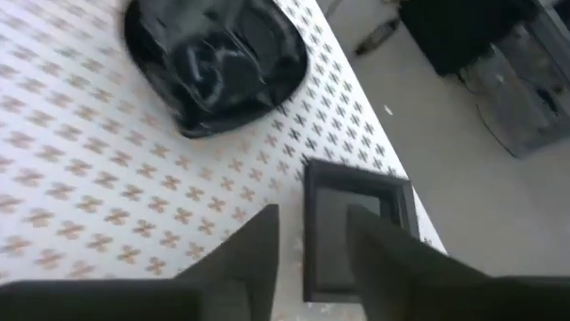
- In this picture, how far from the camera is pixel 524,251? [centimetres] Digits only.
= 179
- In this picture, how far from the camera is pixel 54,94? [centimetres] Digits only.
= 13
- In this picture, how far from the camera is pixel 40,267? [centimetres] Digits only.
= 10
- In this picture, how far from the camera is pixel 26,92? [centimetres] Digits only.
= 12
- In this picture, how far from the camera is pixel 78,98? [centimetres] Digits only.
= 13
- In this picture, how far from the camera is pixel 76,142? [centimetres] Digits only.
= 12
- Work out how far pixel 76,142 is from pixel 276,272. [centimetres] Digits only.
= 10
- distance from camera to pixel 276,272? [centimetres] Digits only.
= 9
